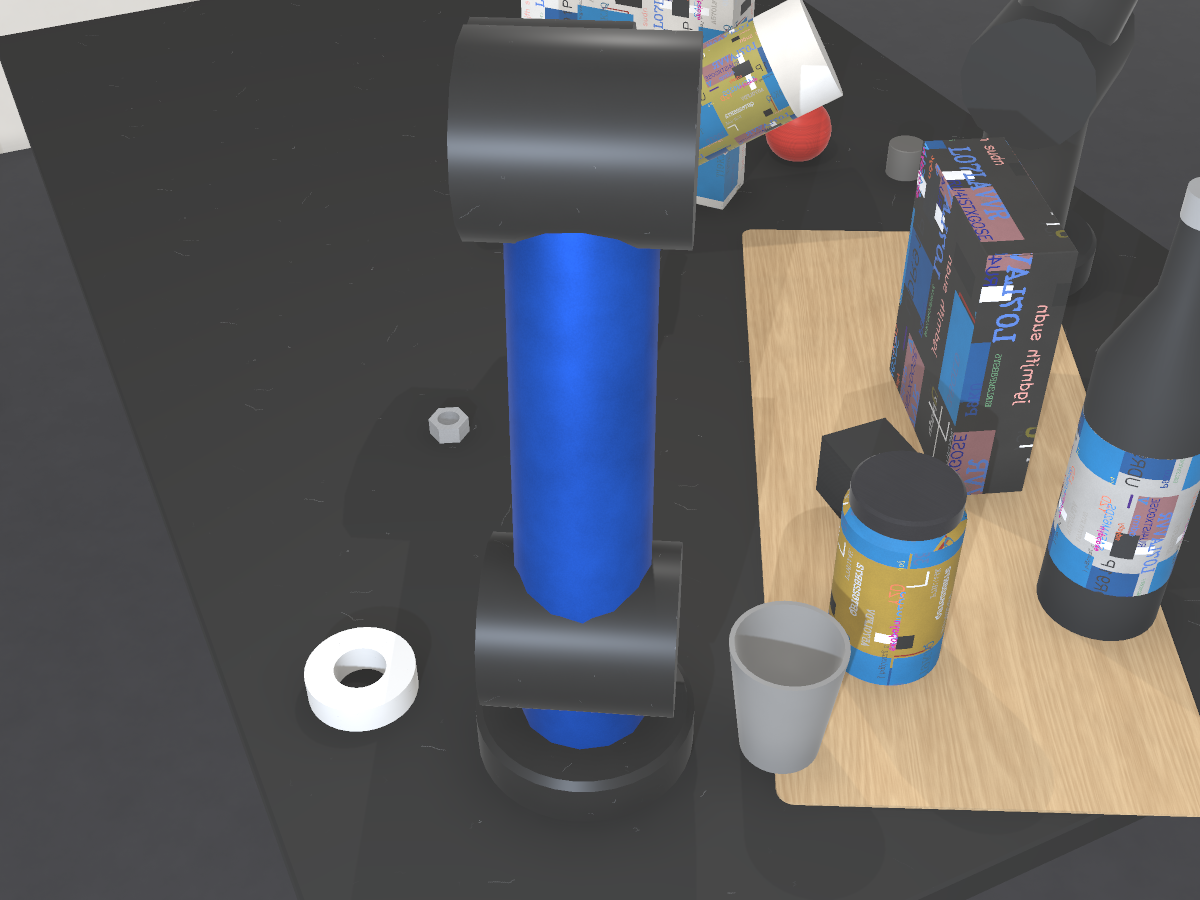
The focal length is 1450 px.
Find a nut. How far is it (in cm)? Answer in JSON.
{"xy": [449, 425], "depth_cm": 107.0}
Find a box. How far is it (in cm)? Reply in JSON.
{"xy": [979, 310], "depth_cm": 92.0}
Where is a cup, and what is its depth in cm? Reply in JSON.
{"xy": [785, 658], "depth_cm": 84.7}
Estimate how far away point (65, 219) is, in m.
1.329
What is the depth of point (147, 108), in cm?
149.9
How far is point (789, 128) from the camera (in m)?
1.361
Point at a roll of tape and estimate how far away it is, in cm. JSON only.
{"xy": [368, 699], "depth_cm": 86.2}
